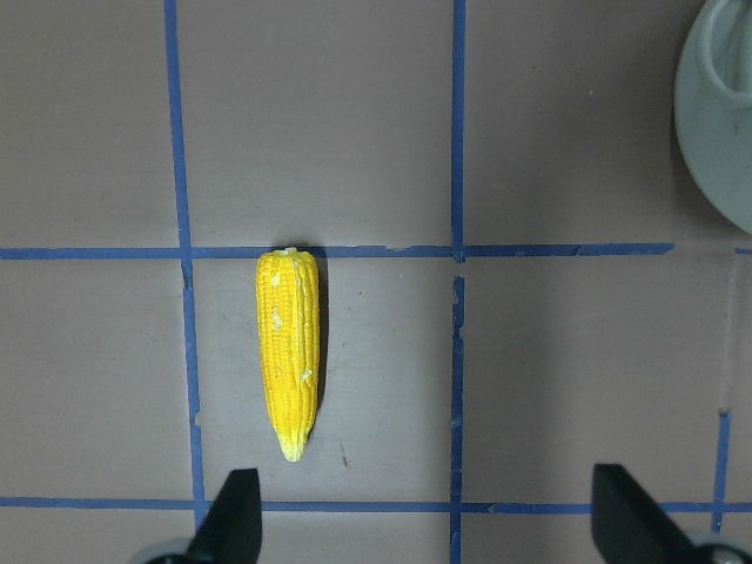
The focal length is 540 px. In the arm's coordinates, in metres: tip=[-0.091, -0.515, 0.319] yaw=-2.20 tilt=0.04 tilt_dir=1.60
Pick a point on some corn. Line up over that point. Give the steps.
Corn: pixel (286, 273)
Going straight down, the gripper lands at: (405, 300)
Offset right in the image ≈ -0.096 m
Offset up in the image ≈ 0.030 m
Image right, in the arm's axes = (cos(yaw), sin(yaw)) = (cos(-2.20), sin(-2.20)) = (-0.589, -0.808)
Image up, in the arm's axes = (-sin(yaw), cos(yaw)) = (0.808, -0.589)
Move = offset right · image right + offset up · image up = -0.096 · (-0.589, -0.808) + 0.030 · (0.808, -0.589) = (0.081, 0.060) m
Goal = tip + move = (-0.091, -0.515) + (0.081, 0.060) = (-0.010, -0.455) m
Length of the move = √(0.081² + 0.060²) = 0.101 m
Already lined up (within 0.02 m)? 0.101 ≥ 0.02, so no
